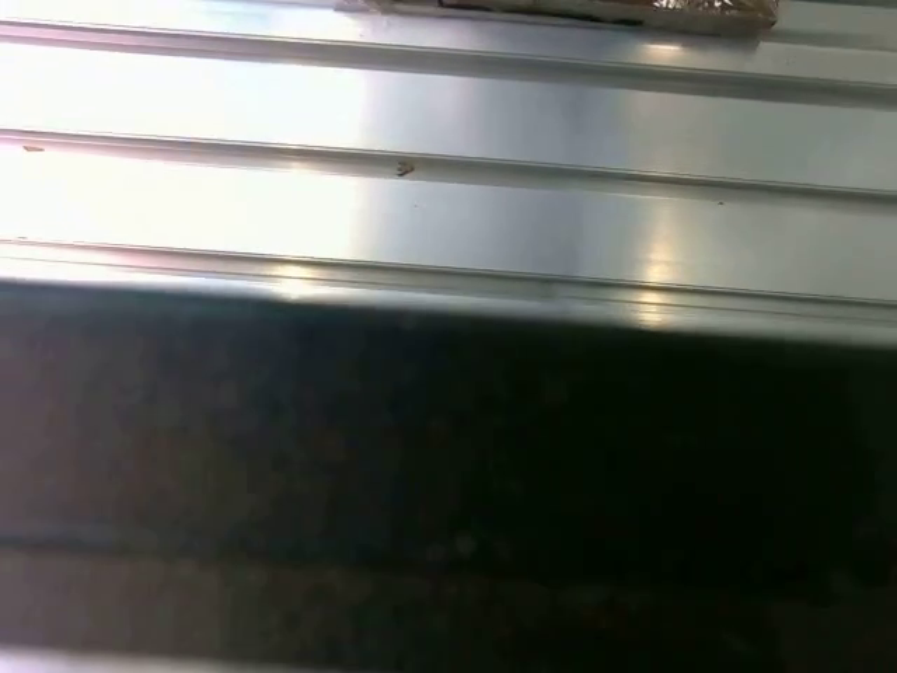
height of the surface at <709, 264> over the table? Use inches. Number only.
0.0
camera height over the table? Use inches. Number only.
7.4
